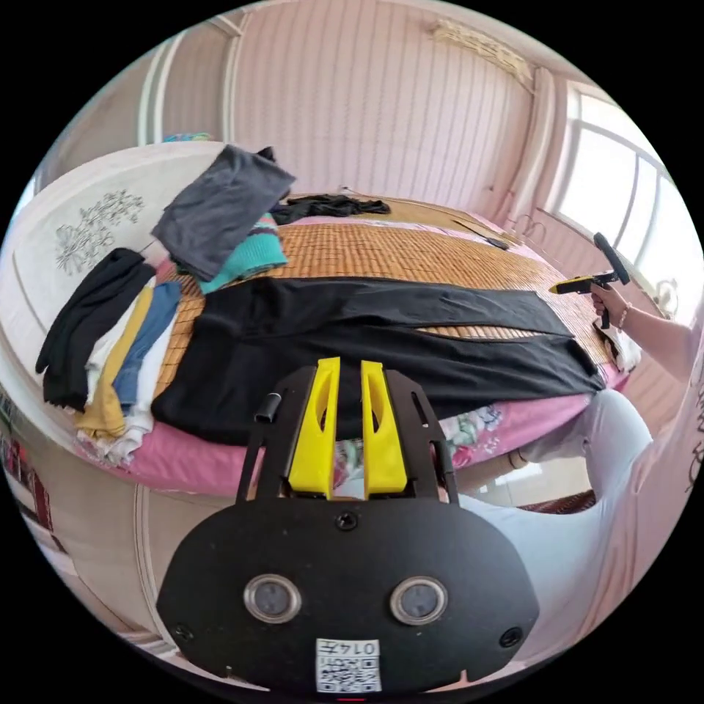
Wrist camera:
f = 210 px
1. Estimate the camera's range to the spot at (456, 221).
Looks like 51.7in.
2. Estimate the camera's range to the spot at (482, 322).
Looks like 18.8in.
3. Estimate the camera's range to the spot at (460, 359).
Looks like 15.0in.
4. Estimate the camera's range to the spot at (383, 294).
Looks like 19.0in.
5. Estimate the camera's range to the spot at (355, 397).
Looks like 12.2in.
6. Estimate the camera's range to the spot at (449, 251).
Looks like 31.8in.
